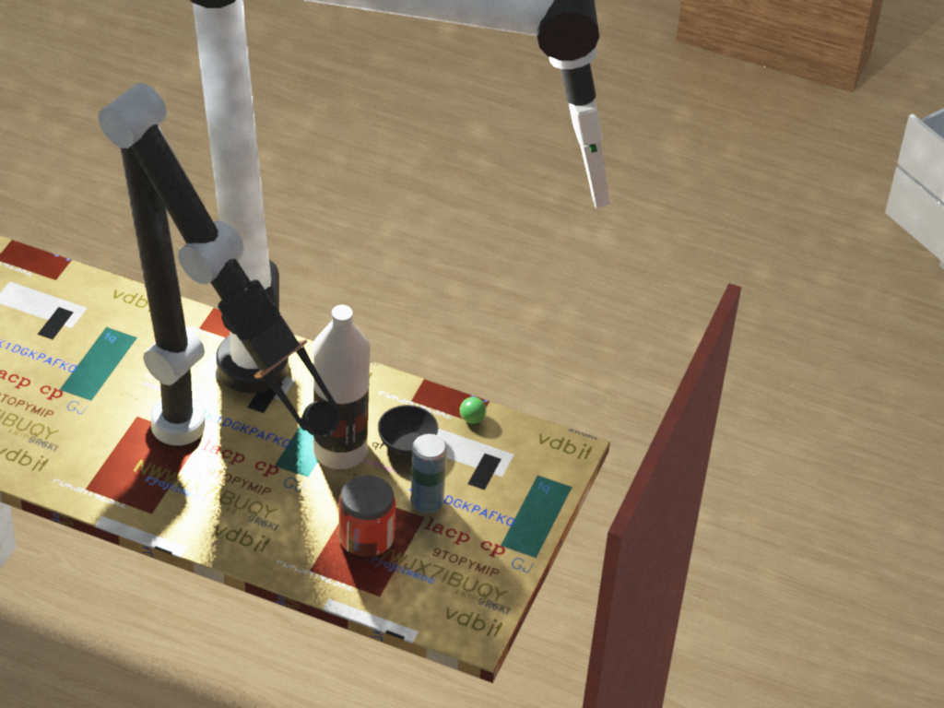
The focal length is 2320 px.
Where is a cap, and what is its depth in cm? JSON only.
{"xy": [321, 418], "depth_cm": 348.0}
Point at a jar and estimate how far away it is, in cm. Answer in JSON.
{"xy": [366, 515], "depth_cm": 350.5}
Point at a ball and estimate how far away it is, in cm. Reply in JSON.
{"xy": [473, 410], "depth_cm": 374.8}
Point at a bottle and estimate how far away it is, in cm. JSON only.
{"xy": [346, 388], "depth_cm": 356.2}
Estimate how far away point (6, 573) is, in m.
4.658
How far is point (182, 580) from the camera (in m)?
4.669
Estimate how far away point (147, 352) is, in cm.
359.5
